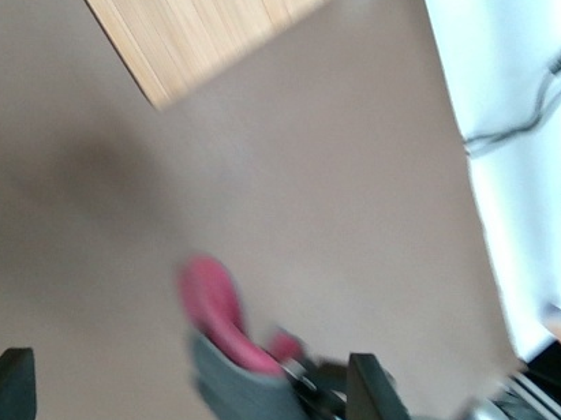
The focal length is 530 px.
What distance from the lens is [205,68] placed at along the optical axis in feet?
1.825

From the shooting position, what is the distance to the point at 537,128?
2.995 ft

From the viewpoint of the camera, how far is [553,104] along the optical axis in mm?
902

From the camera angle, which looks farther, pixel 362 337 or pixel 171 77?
pixel 362 337

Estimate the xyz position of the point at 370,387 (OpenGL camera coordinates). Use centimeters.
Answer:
(2.1, -4.3, -13.3)

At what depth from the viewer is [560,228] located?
1.116m

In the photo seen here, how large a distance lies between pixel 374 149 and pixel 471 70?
18.1 centimetres

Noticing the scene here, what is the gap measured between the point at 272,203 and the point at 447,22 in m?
0.328

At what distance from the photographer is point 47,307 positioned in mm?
604

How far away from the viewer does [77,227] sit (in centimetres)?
57.4

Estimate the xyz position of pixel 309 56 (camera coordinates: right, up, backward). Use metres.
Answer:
(0.033, 0.181, -0.619)

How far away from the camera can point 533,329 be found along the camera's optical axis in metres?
1.287

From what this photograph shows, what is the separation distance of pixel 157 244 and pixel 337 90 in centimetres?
29.4

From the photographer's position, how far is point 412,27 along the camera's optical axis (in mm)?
676

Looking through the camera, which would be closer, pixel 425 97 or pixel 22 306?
pixel 22 306

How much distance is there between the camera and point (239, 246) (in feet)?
2.326

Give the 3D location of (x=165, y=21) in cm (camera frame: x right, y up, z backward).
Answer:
(-11.4, 18.8, -50.7)

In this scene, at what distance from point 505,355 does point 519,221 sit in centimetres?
41.3

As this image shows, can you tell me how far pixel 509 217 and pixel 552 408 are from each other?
0.600m

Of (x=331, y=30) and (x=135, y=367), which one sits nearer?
(x=331, y=30)

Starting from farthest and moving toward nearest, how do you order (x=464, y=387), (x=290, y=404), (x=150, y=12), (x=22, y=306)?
1. (x=464, y=387)
2. (x=22, y=306)
3. (x=150, y=12)
4. (x=290, y=404)

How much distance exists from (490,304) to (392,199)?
1.500 ft

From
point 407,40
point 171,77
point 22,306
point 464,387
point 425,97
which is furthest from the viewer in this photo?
point 464,387
